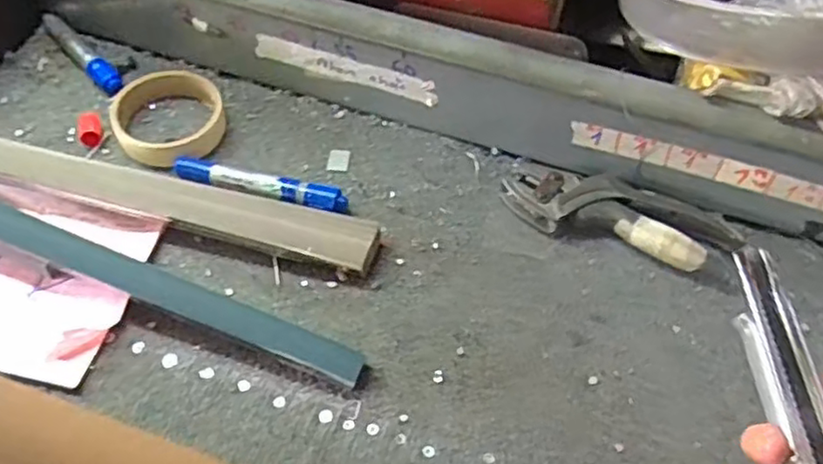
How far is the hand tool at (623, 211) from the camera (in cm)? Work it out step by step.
Edges: (502, 180), (745, 245)
Physical size across the view ~ 19.1 cm
Size in the image = sqrt((745 - 502)**2 + (245 - 180)**2) = 252 px
Focal length ~ 680 px
Depth = focal length * physical size / size in the image = 680 * 19.1 / 252 = 51.5 cm
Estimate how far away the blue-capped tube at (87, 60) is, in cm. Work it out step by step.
Edges: (44, 14), (119, 90)
Physical size across the view ~ 9.3 cm
Size in the image = sqrt((119 - 44)**2 + (90 - 14)**2) = 107 px
Depth = focal length * physical size / size in the image = 680 * 9.3 / 107 = 59.1 cm
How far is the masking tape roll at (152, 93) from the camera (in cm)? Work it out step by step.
Edges: (109, 119), (226, 119)
Physical size across the view ~ 9.4 cm
Size in the image = 226 - 109 = 117 px
Depth = focal length * physical size / size in the image = 680 * 9.4 / 117 = 54.6 cm
